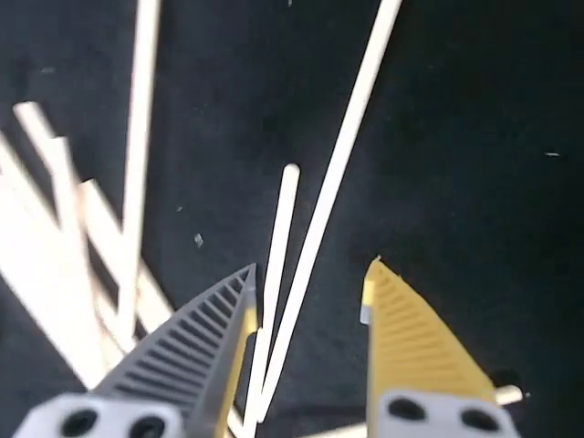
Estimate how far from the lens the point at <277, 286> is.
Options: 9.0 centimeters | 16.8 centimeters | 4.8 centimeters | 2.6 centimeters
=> 16.8 centimeters
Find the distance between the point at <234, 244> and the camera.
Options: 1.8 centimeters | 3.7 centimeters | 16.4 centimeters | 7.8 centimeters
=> 16.4 centimeters
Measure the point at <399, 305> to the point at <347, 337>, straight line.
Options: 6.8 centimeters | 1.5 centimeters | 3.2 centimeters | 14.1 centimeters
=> 6.8 centimeters
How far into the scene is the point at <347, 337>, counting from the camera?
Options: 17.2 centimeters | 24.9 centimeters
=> 17.2 centimeters
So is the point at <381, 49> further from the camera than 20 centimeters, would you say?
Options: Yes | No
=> No
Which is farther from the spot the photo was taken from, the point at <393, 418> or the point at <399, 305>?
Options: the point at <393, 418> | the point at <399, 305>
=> the point at <399, 305>
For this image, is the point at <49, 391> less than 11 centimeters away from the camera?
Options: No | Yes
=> No
